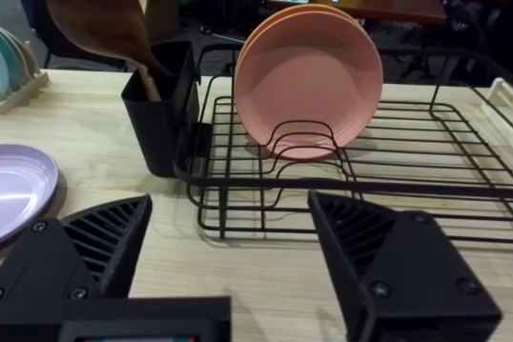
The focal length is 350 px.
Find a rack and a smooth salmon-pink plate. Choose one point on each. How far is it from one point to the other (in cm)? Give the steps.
Rack: pixel (421, 163), depth ≈ 45.3 cm
Smooth salmon-pink plate: pixel (309, 71), depth ≈ 42.4 cm
Difference in the image plane ≈ 18.9 cm
Depth difference = 45.3 - 42.4 = 2.9 cm
Total distance = √(difference in the image plane² + depth difference²) = √(18.9² + 2.9²) = 19.1 cm
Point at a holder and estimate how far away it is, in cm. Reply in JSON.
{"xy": [165, 118], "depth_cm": 32.6}
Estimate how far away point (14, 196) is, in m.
0.40
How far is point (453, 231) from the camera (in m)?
0.37
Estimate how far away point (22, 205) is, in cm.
39.2
